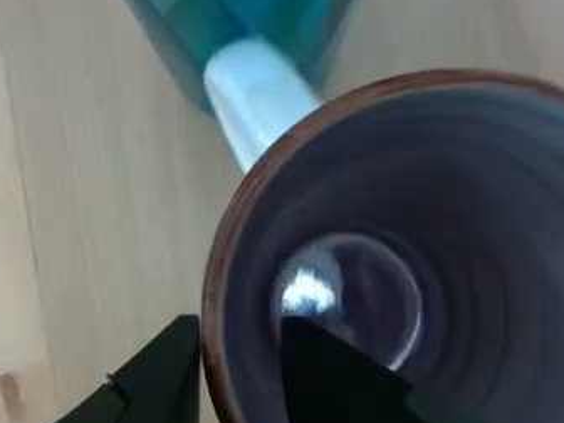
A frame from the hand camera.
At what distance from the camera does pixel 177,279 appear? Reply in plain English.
Pixel 177,279 sits 20.6 cm from the camera.
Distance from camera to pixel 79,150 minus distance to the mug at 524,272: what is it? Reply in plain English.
The offset in depth of pixel 79,150 relative to the mug at 524,272 is 8.8 cm.
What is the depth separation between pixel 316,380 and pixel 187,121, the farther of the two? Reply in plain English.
Pixel 187,121 is more remote from the camera than pixel 316,380 by 13.5 cm.
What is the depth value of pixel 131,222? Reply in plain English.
Looking through the camera, pixel 131,222 is about 20.9 cm away.
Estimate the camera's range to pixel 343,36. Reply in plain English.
The distance from the camera to pixel 343,36 is 22.6 cm.
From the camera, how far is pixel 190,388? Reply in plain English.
Pixel 190,388 lies at roughly 7.7 cm from the camera.
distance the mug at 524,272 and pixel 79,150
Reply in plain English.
Pixel 79,150 lies at a distance from the mug at 524,272 of about 16.7 cm.
